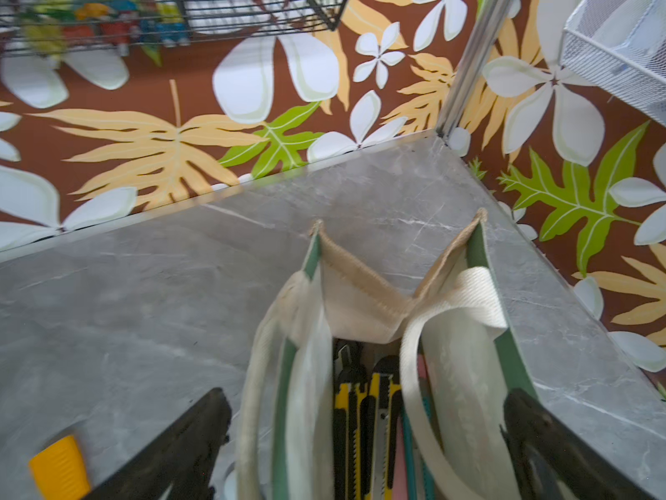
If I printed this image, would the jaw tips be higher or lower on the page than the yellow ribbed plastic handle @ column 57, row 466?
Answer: higher
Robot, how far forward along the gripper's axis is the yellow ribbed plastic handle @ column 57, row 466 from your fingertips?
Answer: around 3.6 in
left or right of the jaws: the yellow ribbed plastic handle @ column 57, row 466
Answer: left
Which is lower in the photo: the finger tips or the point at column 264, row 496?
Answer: the point at column 264, row 496
